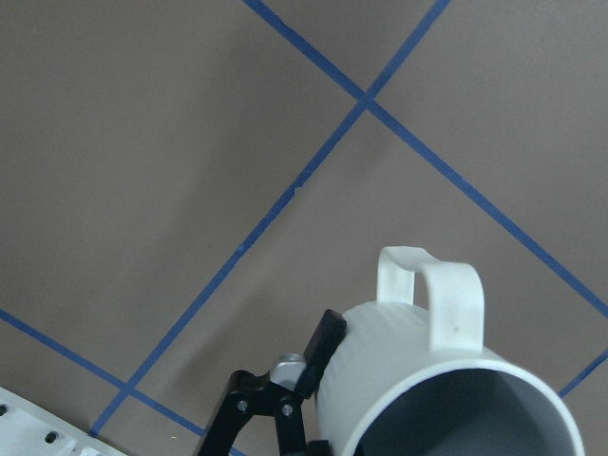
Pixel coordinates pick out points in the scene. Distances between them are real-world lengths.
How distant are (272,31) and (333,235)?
192 mm

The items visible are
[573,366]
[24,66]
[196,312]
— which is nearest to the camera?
[24,66]

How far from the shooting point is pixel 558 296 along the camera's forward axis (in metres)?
0.464

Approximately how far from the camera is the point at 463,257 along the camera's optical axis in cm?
44.7

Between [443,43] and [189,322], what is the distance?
36.0cm

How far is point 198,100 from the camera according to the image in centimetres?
39.2

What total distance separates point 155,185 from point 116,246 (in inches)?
2.92

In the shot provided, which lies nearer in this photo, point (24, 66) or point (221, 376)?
point (24, 66)

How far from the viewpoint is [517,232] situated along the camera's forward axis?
1.446ft

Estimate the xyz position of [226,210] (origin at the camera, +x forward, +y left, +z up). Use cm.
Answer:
(42.3, 7.5, 1.9)

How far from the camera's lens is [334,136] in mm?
405

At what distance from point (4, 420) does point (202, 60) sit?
0.433 m

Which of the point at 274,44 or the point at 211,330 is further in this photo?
the point at 211,330

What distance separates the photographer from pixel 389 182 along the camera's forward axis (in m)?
0.421

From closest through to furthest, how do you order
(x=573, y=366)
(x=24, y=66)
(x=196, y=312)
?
(x=24, y=66), (x=196, y=312), (x=573, y=366)

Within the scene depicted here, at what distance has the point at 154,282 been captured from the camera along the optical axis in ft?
1.454

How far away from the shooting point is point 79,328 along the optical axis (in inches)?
17.95

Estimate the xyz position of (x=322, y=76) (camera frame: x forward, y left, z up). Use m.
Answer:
(0.389, -0.016, 0.136)

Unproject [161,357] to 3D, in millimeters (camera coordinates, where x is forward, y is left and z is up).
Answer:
(470, 151, -135)

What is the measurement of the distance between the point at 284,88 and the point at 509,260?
0.923ft

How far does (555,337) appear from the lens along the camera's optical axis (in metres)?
0.480

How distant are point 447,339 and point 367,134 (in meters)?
0.269

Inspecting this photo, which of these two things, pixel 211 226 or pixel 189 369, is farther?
pixel 189 369
